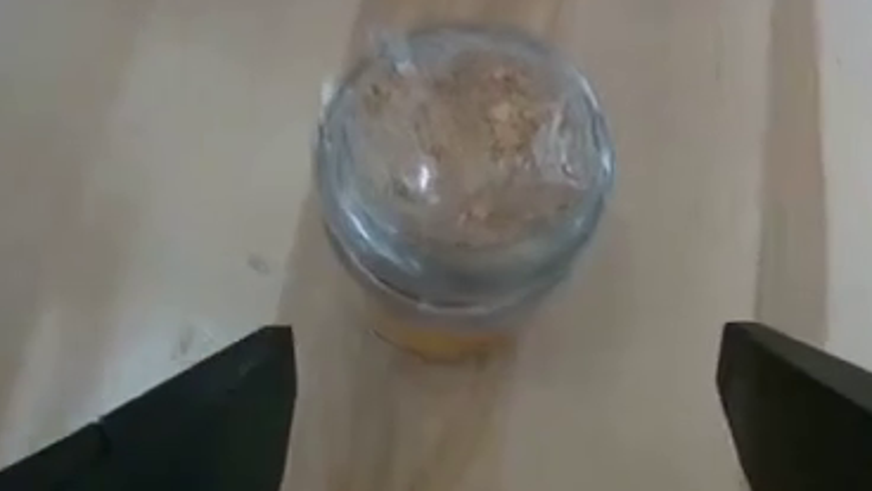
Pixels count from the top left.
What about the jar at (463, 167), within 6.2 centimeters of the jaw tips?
yes

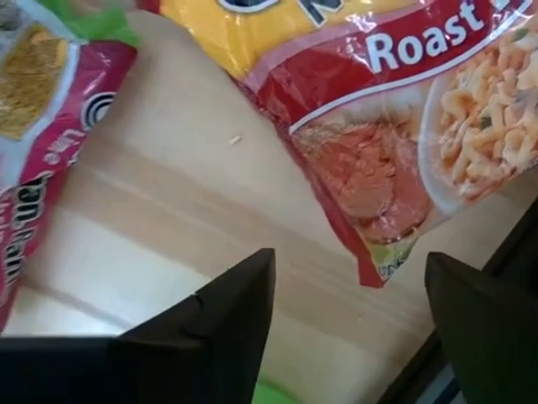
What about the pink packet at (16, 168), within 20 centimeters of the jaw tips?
yes

